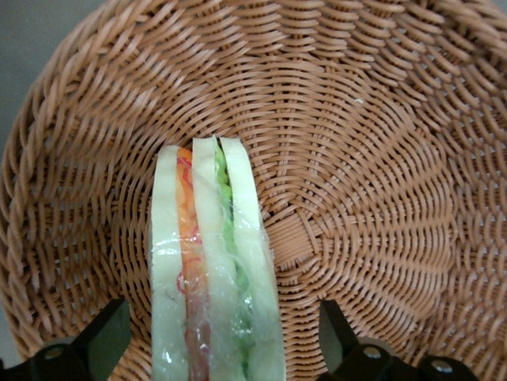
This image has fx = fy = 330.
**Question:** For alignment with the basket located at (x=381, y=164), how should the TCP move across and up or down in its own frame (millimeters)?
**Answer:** It's 91 mm to the right and 69 mm up in the gripper's frame.

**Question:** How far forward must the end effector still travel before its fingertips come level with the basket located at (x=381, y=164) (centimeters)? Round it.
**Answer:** It's 4 cm.

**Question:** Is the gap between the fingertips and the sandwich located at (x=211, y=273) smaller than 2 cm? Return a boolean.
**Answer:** false

